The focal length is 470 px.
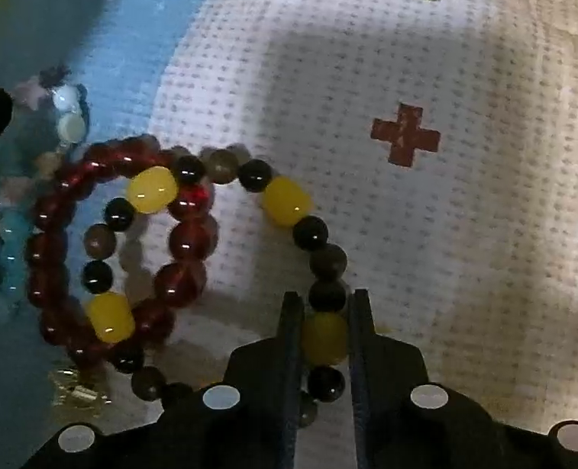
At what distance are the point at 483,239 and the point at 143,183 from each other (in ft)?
0.327

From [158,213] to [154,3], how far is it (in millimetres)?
89

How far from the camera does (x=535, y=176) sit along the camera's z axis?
4.98 inches

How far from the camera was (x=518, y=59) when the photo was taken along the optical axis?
135 mm

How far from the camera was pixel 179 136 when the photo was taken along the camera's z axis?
5.79 inches

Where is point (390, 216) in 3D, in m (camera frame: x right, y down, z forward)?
(0.028, -0.005, 0.130)

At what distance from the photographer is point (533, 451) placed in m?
0.066

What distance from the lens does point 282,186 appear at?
0.435 feet

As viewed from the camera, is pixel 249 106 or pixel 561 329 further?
pixel 249 106

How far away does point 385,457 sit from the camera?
70mm

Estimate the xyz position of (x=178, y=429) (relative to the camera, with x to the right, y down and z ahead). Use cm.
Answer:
(-1.9, 3.3, 7.3)

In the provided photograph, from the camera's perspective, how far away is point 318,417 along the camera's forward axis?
0.391 ft

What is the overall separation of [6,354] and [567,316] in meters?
0.180

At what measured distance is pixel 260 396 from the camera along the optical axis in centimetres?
8.4

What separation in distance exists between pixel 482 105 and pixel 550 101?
0.024 metres

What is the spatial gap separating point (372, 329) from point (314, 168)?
54 millimetres

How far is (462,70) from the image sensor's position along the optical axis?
13.6 cm

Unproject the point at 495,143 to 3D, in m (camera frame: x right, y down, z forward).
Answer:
(0.062, -0.027, 0.130)

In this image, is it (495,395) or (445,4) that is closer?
(495,395)

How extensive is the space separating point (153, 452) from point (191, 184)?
0.086m
